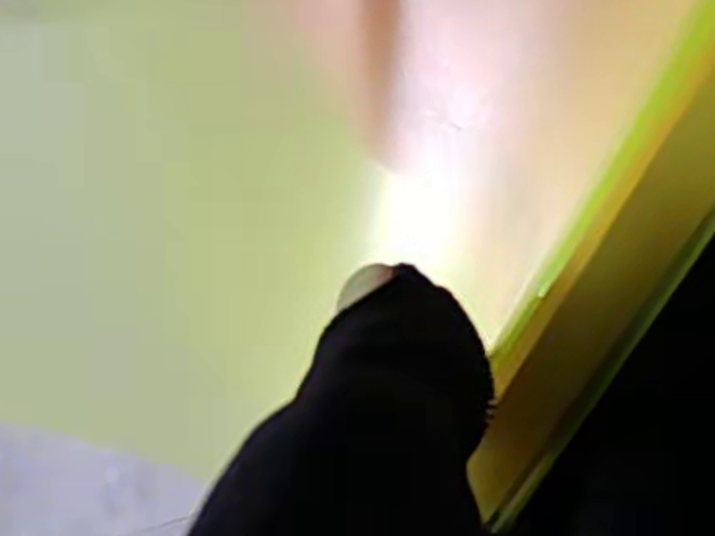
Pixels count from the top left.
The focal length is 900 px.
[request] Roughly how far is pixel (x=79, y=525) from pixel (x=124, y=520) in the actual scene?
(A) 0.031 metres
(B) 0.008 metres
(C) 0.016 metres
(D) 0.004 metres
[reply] A
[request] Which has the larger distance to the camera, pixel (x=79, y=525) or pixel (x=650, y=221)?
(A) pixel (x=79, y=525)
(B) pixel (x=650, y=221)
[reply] A
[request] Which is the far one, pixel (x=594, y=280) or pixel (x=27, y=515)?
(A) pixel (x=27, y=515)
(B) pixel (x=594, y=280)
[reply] A
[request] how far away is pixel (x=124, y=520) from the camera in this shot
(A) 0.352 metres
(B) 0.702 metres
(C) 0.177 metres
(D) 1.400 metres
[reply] B
